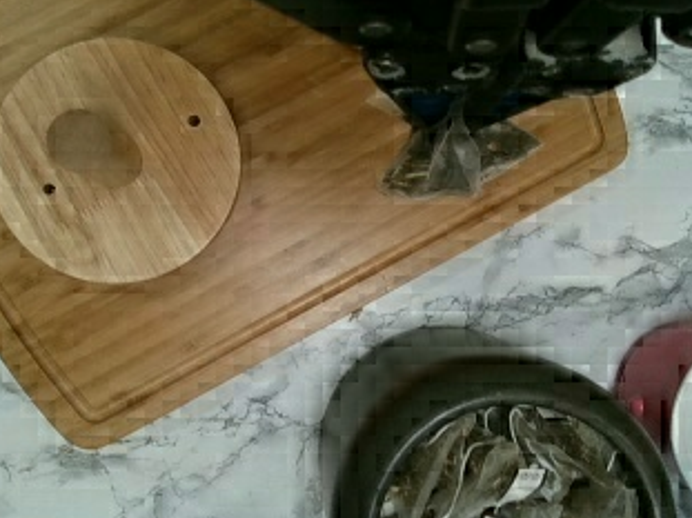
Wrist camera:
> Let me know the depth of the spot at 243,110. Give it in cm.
41.8 centimetres
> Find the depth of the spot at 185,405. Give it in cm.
43.8 centimetres
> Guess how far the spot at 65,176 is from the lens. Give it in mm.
386 millimetres
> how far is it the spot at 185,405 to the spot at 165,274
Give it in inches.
3.5 inches
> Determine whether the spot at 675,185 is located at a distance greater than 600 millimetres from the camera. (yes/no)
no
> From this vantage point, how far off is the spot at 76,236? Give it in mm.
386 millimetres
